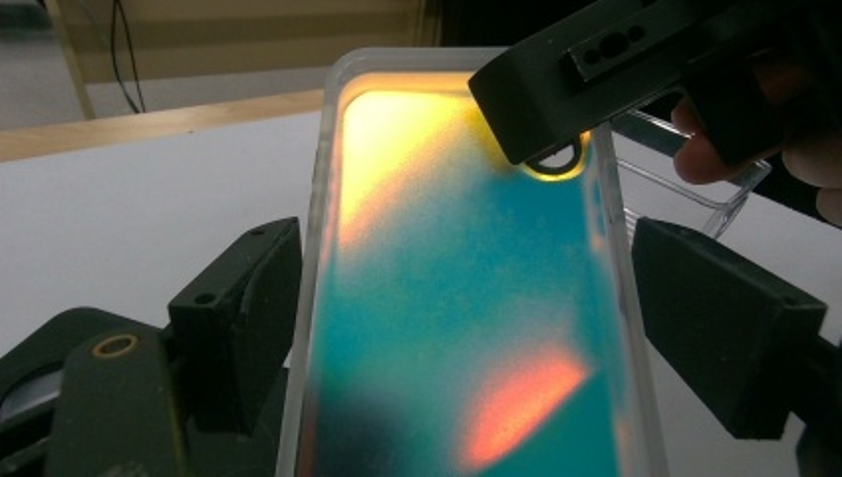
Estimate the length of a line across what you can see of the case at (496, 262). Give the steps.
True size ≈ 6.5 cm
Edges: (304, 262), (630, 262)
Apparent size = 630 - 304 = 326 px
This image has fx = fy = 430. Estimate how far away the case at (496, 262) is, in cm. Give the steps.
Distance = focal length * true size / apparent size = 430 * 6.5 / 326 = 8.6 cm
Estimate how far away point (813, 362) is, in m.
0.064
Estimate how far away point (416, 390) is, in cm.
8.0
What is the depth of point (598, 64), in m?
0.089
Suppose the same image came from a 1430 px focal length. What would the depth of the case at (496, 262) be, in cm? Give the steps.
Distance = focal length * true size / apparent size = 1430 * 6.5 / 326 = 28.5 cm
